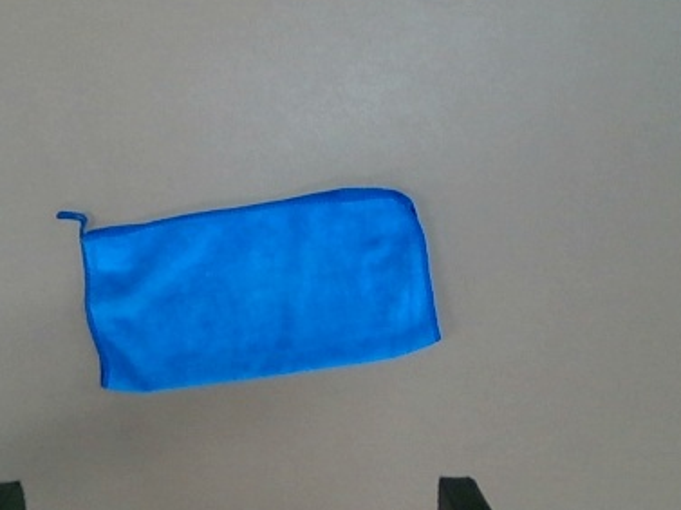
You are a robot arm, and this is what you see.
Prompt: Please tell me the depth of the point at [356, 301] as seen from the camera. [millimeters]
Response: 609 millimeters

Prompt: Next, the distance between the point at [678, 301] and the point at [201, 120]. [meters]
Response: 0.443 meters

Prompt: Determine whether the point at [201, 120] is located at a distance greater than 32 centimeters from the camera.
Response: Yes

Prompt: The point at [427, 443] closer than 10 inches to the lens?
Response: No

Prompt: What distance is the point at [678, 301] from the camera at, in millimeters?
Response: 637 millimeters

